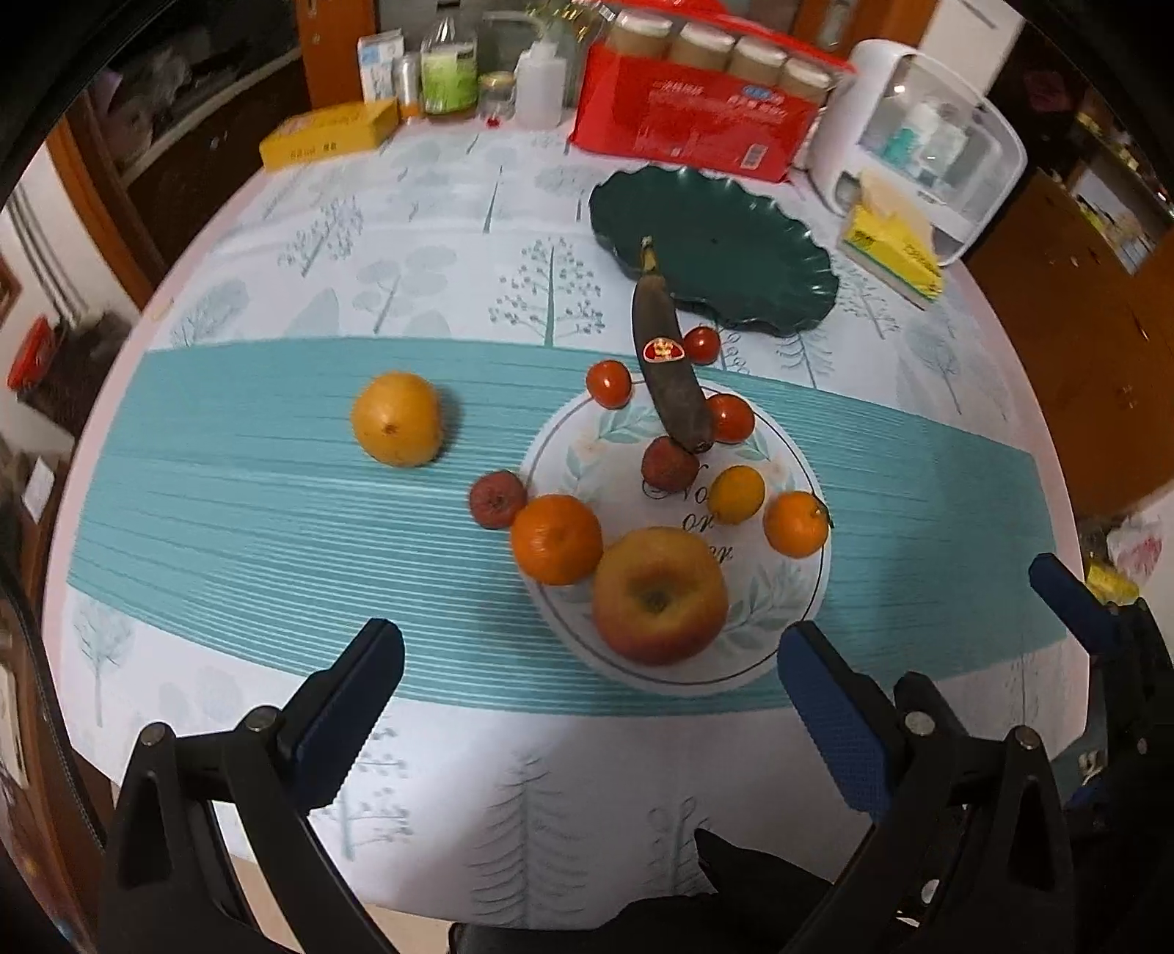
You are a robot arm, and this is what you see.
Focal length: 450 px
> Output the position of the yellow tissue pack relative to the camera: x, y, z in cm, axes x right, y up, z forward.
(34.6, 28.3, 36.0)
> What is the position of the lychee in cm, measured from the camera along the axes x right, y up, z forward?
(4.6, 1.8, 24.7)
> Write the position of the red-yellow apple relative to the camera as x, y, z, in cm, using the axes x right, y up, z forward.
(3.2, -4.3, 19.5)
